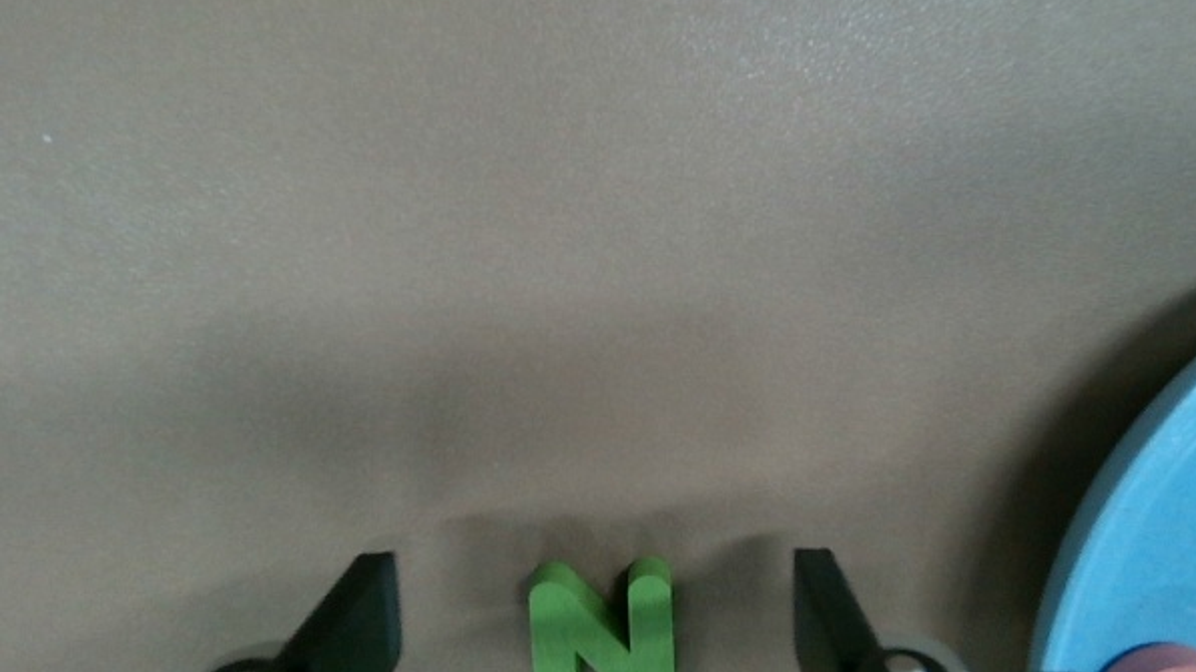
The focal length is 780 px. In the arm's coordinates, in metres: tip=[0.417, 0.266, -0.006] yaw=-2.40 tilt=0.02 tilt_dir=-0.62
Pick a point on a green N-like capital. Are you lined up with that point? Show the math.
Green N-like capital: pixel (572, 624)
Spot straight below the gripper: (595, 574)
Error right in the picture ≈ -0.005 m
Error up in the picture ≈ -0.007 m
Picture right, in the arm's axes = (cos(yaw), sin(yaw)) = (cos(-2.40), sin(-2.40)) = (-0.737, -0.675)
Picture up, in the arm's axes = (-sin(yaw), cos(yaw)) = (0.675, -0.737)
Move = error right · picture right + error up · picture up = -0.005 · (-0.737, -0.675) + (-0.007) · (0.675, -0.737) = (-0.001, 0.009) m
New position = tip + move = (0.417, 0.266) + (-0.001, 0.009) = (0.416, 0.275) m
Length of the move = √((-0.001)² + 0.009²) = 0.009 m
Lined up (within 0.02 m)? 0.009 < 0.02, so yes
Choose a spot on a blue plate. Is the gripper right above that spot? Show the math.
Blue plate: pixel (1170, 550)
Spot straight below the gripper: (595, 574)
Error right in the picture ≈ 0.121 m
Error up in the picture ≈ 0.005 m
Picture right, in the arm's axes = (cos(yaw), sin(yaw)) = (cos(-2.40), sin(-2.40)) = (-0.737, -0.675)
Picture up, in the arm's axes = (-sin(yaw), cos(yaw)) = (0.675, -0.737)
Move = error right · picture right + error up · picture up = 0.121 · (-0.737, -0.675) + 0.005 · (0.675, -0.737) = (-0.086, -0.085) m
New position = tip + move = (0.417, 0.266) + (-0.086, -0.085) = (0.331, 0.181) m
Length of the move = √((-0.086)² + (-0.085)²) = 0.121 m
Lined up (within 0.02 m)? 0.121 ≥ 0.02, so no
